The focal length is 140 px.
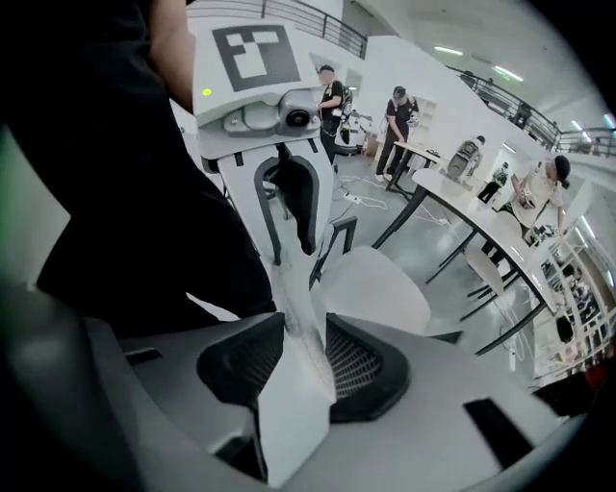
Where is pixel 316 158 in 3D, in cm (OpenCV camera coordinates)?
(1.0, -8.7, 13.5)

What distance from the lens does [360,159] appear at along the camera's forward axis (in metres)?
3.23

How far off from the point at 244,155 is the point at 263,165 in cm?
2.0

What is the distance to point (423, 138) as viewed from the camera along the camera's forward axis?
247.5 centimetres

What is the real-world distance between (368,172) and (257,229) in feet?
10.36

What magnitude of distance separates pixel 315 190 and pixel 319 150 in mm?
44

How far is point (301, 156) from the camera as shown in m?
0.13

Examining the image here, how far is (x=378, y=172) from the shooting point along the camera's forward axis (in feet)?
8.10

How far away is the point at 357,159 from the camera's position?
3191 millimetres

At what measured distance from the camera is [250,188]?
0.12m

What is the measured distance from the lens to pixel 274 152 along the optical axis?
0.387ft

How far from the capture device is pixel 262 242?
12.7 centimetres

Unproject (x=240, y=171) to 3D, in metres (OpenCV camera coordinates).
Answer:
(-0.058, -0.064, 0.114)

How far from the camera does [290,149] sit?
12.4cm

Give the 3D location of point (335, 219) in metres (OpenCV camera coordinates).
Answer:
(0.318, -0.268, 1.566)
